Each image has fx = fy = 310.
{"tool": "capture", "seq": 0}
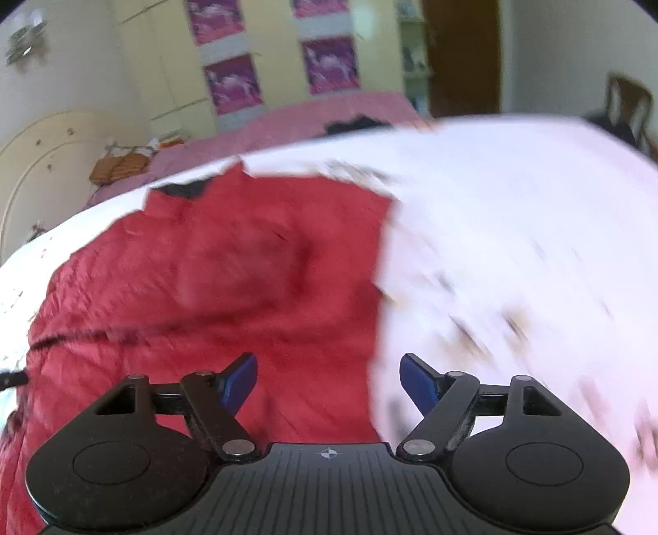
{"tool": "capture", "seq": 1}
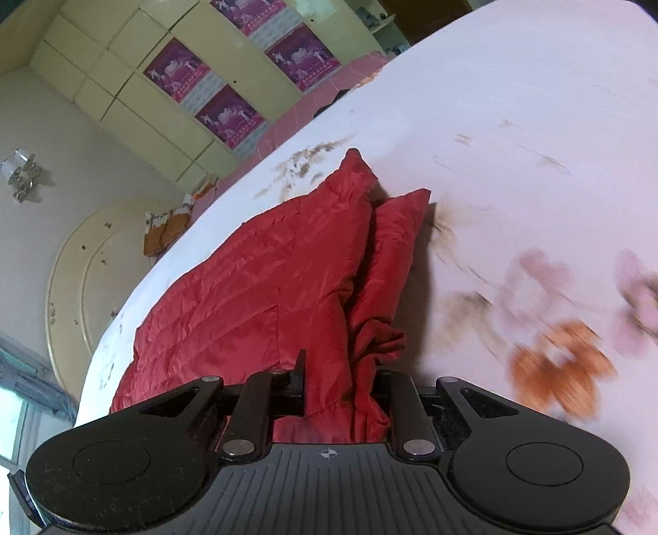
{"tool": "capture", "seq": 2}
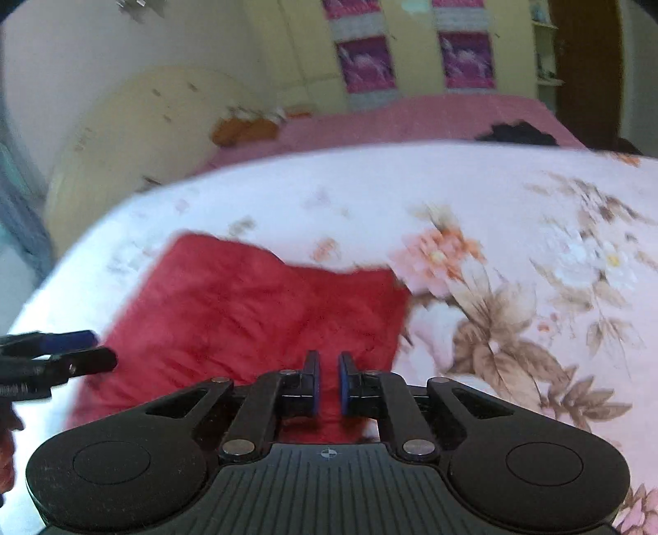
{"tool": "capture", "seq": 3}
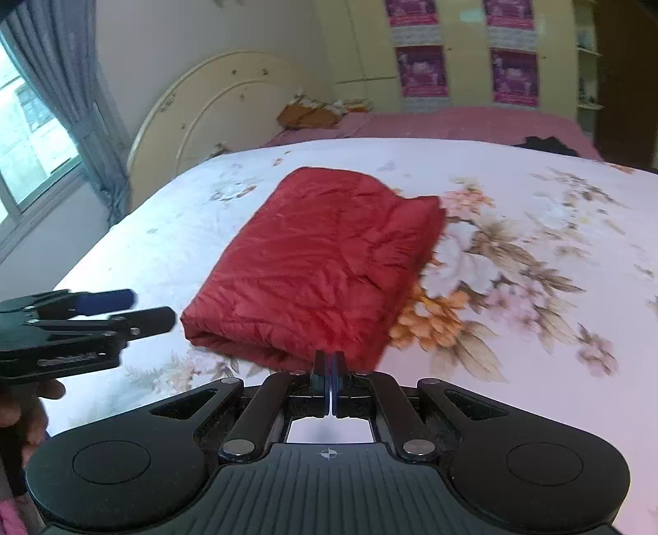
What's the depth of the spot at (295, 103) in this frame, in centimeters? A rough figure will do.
177

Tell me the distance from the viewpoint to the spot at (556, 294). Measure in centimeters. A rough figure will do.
26

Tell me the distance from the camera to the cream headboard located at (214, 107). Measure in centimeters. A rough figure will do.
127

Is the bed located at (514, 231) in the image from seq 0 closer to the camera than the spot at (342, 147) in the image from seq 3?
yes

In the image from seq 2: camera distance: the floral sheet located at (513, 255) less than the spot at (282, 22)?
yes

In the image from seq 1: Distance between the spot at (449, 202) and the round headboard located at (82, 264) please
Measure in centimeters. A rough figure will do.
185

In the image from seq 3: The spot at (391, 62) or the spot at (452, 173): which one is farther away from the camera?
spot at (391, 62)

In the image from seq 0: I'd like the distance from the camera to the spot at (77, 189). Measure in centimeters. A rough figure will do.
126

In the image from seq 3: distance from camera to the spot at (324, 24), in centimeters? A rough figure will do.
182

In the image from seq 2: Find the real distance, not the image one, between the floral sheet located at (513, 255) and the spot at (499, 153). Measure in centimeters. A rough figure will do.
21

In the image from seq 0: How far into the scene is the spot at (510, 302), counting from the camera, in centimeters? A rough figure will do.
25

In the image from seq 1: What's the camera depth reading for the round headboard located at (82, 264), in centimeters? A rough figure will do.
134

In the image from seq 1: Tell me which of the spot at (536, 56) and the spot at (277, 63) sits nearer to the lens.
spot at (536, 56)

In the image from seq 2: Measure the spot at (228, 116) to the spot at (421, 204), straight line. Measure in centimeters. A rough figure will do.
169

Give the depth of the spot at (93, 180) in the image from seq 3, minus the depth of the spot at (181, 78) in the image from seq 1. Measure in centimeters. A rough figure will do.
-90

